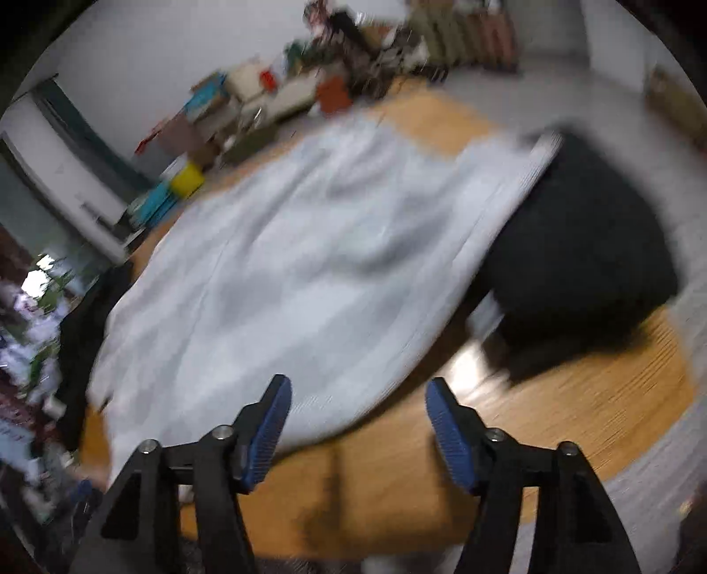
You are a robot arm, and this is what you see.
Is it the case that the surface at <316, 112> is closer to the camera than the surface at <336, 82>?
no
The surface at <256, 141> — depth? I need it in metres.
The depth is 1.89 m.
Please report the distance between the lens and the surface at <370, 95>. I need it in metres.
Around 1.75 m.
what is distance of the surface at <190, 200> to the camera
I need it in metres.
Looks like 2.04 m.
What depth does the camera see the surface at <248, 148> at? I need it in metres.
It's about 1.91 m away.
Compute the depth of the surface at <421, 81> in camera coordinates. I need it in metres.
It's roughly 1.70 m from the lens.
